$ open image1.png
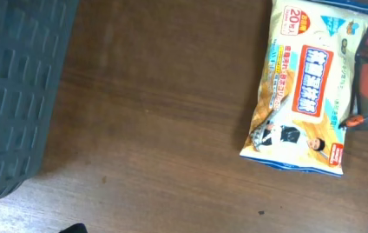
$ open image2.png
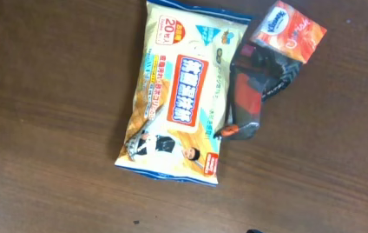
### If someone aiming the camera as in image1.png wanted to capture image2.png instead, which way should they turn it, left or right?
Right.

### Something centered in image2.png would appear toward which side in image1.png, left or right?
Right.

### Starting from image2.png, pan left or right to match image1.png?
Left.

